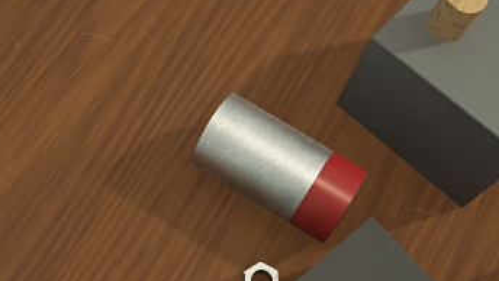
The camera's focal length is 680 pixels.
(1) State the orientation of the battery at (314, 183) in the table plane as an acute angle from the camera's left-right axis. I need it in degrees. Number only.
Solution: 31
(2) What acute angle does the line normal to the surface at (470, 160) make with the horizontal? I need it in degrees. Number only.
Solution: 0
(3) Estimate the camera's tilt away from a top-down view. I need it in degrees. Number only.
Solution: 26
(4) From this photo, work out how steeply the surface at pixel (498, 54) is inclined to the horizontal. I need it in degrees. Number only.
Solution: 0
